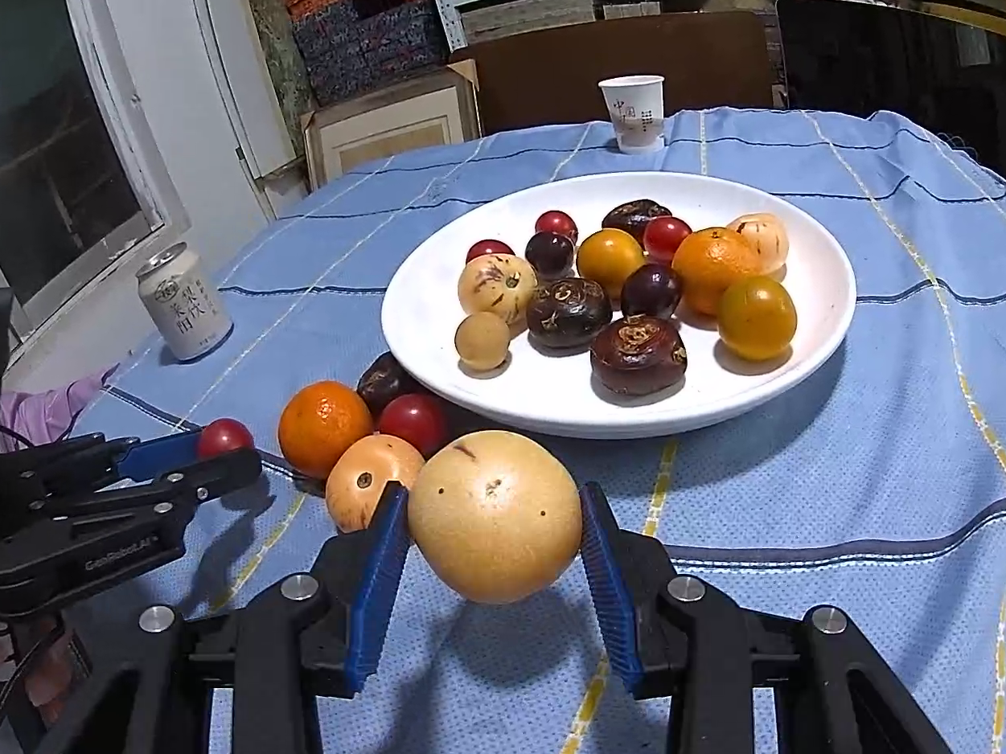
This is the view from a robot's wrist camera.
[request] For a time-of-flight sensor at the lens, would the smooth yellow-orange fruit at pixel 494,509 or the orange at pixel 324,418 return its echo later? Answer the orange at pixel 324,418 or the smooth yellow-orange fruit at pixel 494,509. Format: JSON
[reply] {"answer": "the orange"}
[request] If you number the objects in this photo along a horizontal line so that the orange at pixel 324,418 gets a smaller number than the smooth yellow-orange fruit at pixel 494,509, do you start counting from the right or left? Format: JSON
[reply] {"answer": "left"}
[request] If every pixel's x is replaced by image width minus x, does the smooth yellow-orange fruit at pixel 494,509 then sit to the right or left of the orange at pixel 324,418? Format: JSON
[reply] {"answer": "left"}
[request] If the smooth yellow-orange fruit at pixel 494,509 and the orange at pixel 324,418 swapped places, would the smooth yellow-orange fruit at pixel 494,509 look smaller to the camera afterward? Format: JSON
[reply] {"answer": "yes"}
